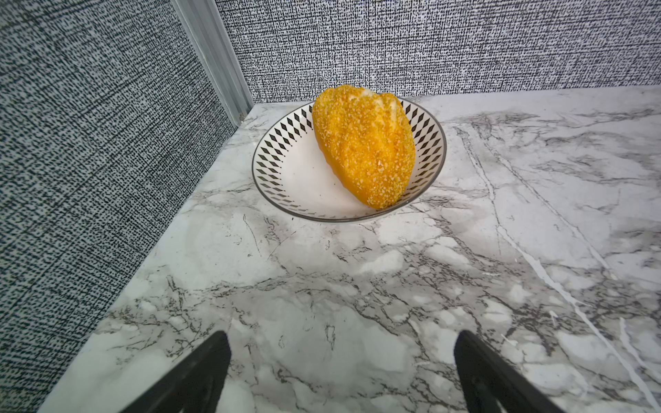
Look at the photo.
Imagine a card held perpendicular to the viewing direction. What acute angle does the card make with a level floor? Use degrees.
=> 41°.
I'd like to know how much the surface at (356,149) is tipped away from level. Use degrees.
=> 28°.
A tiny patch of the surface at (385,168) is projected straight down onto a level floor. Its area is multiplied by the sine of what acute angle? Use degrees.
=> 46°.
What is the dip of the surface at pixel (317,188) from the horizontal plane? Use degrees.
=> 6°.
